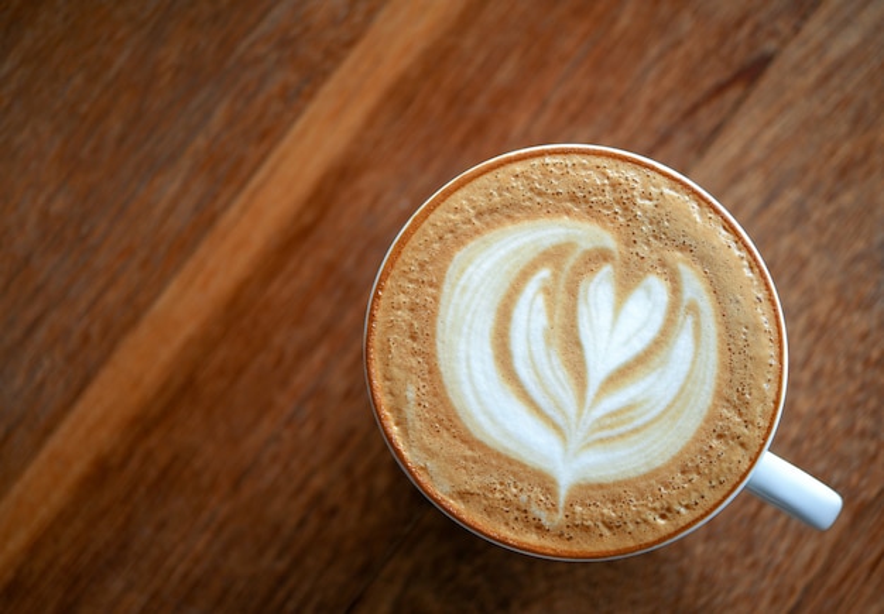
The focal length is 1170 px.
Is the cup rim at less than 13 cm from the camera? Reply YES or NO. NO
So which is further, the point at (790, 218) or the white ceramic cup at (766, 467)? The point at (790, 218)
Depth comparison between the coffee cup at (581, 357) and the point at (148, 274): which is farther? The point at (148, 274)
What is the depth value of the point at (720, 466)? 26.0 cm
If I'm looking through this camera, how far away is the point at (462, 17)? 31.0 cm
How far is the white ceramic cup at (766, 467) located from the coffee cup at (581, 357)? 4.9 cm
